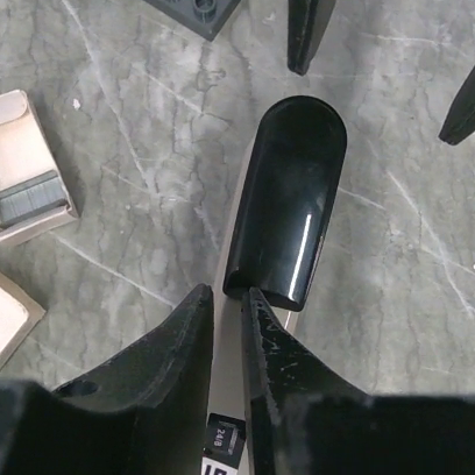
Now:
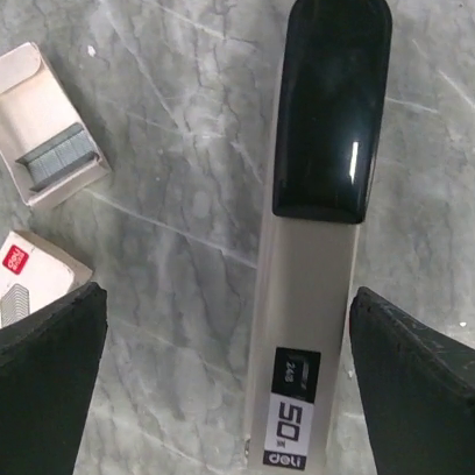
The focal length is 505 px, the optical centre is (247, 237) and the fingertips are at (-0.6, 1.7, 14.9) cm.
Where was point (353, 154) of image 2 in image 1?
[300, 251]
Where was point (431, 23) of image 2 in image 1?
[385, 129]
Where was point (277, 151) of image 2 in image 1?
[235, 234]
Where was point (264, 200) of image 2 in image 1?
[218, 266]
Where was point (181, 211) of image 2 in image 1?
[139, 265]
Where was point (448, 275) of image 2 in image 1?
[375, 355]
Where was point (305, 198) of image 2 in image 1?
[253, 283]
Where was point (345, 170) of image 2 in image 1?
[291, 265]
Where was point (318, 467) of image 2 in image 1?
out of view
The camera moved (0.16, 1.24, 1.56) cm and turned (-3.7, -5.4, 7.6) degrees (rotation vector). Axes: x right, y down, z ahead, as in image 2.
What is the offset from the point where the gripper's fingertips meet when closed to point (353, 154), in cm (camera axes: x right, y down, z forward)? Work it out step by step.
Match in image 1: (300, 251)
Lens distortion: small
With the camera's turn undone = (300, 251) rotated by (3.7, 5.4, -7.6) degrees = (348, 208)
Shift in y = 208 − 154 = 54 px
Pixels from centre = 208 − 237 = -29 px
Depth = (focal length × move down − pixels from centre × move ahead) / shift = (505 × 1.24 − (-29) × 1.56) / 54 = (626.2 − (-45.24)) / 54 = 671.44 / 54 = 12.4 cm
Right of the camera = (x − centre x) × depth / focal length = (353 − 247) × 12.4 / 505 = 2.6 cm
Down from the camera = (y − centre y) × depth / focal length = (154 − 237) × 12.4 / 505 = -2.0 cm
Offset = (right, down, depth) − fingertips = (2.6, -2.0, 12.4) − (-0.6, 1.7, 14.9) = (3.2, -3.7, -2.5) cm
Between the fingers? no
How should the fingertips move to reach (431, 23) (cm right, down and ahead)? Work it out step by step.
Match in image 1: (385, 129)
Lens distortion: small
With the camera's turn undone = (385, 129) rotated by (3.7, 5.4, -7.6) degrees = (422, 69)
Shift in y = 69 − 23 = 46 px
Pixels from centre = 69 − 237 = -168 px
Depth = (focal length × move down − pixels from centre × move ahead) / shift = (505 × 1.24 − (-168) × 1.56) / 46 = (626.2 − (-262.08)) / 46 = 888.28 / 46 = 19.3 cm
Right of the camera = (x − centre x) × depth / focal length = (431 − 247) × 19.3 / 505 = 7.0 cm
Down from the camera = (y − centre y) × depth / focal length = (23 − 237) × 19.3 / 505 = -8.2 cm
Offset = (right, down, depth) − fingertips = (7.0, -8.2, 19.3) − (-0.6, 1.7, 14.9) = (7.6, -9.9, 4.4) cm
Between the fingers? no
